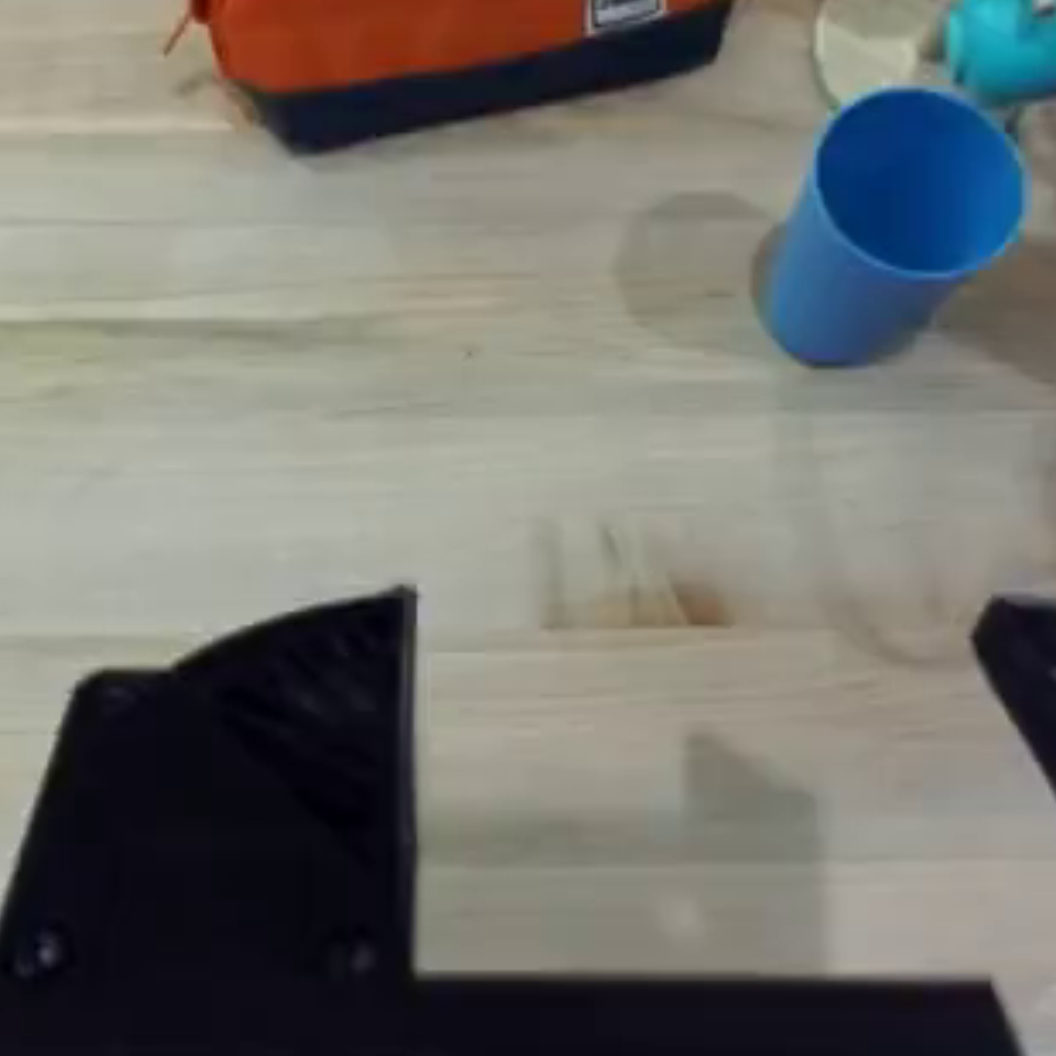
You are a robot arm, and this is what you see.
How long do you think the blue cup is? Approximately 0.116 meters.
